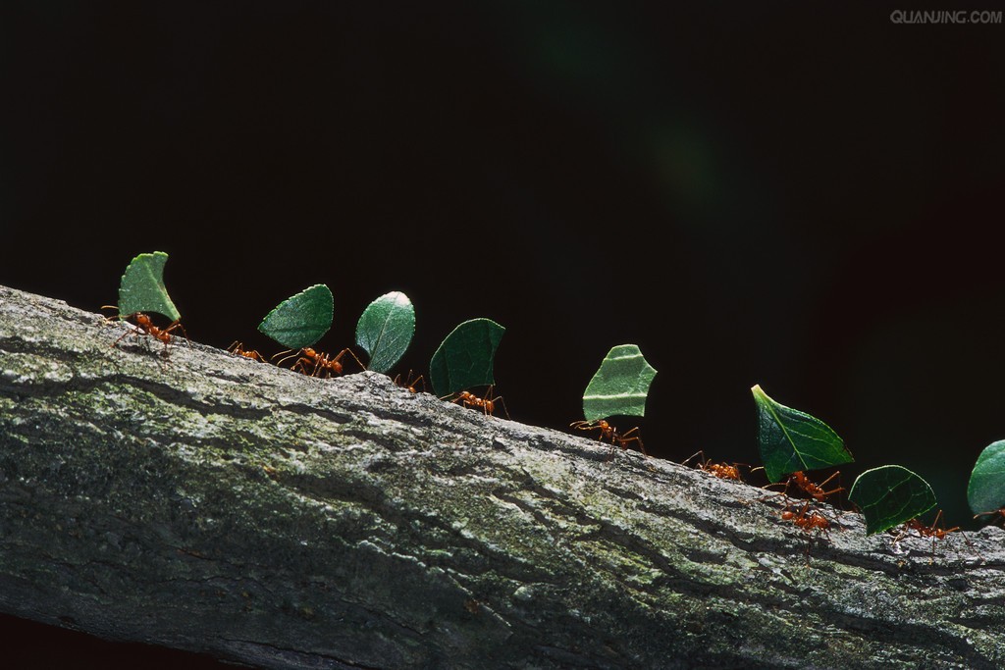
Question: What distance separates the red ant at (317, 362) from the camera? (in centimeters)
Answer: Somewhere near 18.2 centimeters.

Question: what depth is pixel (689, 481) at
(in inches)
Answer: Roughly 6.6 inches from the viewpoint.

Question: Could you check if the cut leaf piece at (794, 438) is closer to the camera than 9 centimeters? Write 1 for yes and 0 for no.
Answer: 0

